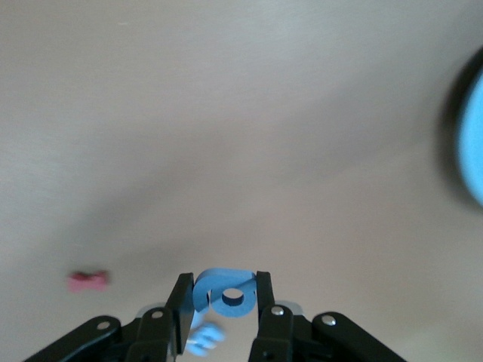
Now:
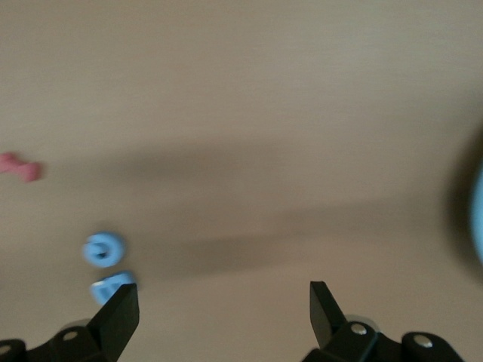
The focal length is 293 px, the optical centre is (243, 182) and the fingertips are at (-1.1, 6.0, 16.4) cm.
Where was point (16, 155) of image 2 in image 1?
[80, 272]
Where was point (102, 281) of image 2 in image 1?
[195, 338]
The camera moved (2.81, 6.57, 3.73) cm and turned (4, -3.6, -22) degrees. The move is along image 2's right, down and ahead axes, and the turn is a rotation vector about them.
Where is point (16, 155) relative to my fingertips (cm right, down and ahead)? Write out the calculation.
In image 1: (80, 272)
Lens distortion: small
Corrected for the turn = (80, 272) rotated by (-4, 3.6, 22) degrees = (76, 227)
Shift in y = 227 - 155 = 72 px
Pixels from centre = 227 - 182 = 45 px
Depth = (focal length × move down - pixels from centre × move ahead) / shift = (293 × 6.57 - 45 × 3.73) / 72 = (1925.01 - 167.85) / 72 = 1757.16 / 72 = 24.4 cm
Right of the camera ≈ -19.1 cm
Down from the camera ≈ -2.2 cm
Offset = (right, down, depth) - fingertips = (-19.1, -2.2, 24.4) - (-1.1, 6.0, 16.4) = (-18.0, -8.2, 8.0) cm
Would closing now pinch that exact spot? no
